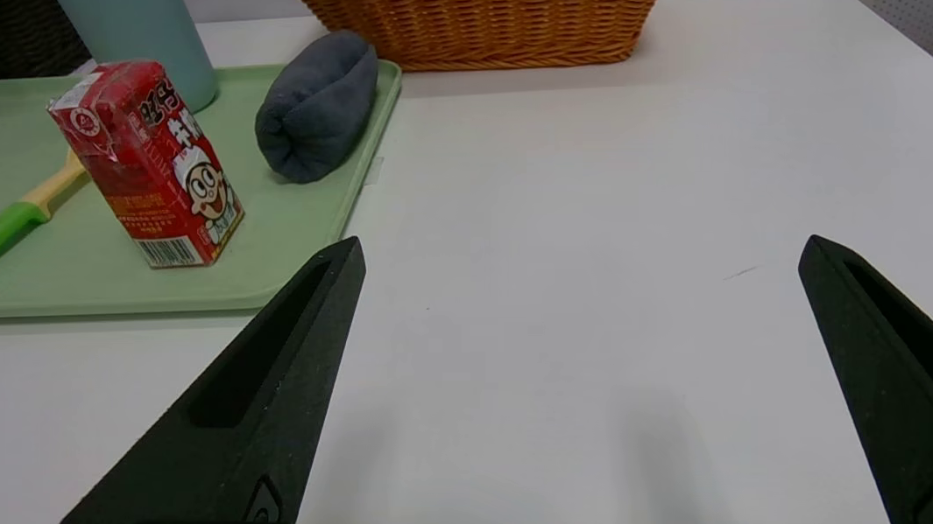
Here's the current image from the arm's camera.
With the gripper opened to 7 centimetres, will the red drink carton fit between the fingers?
Answer: Yep.
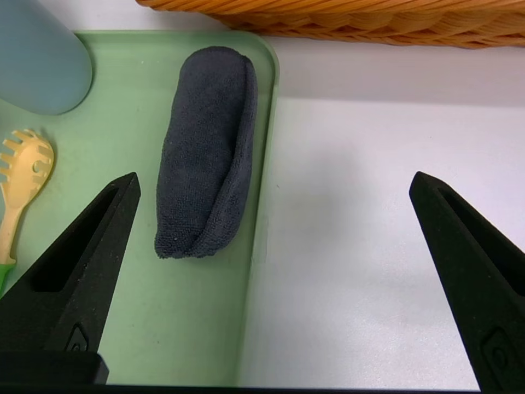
With the gripper opened to 10 centimetres, will the dark grey cloth fit between the fingers?
Answer: Yep.
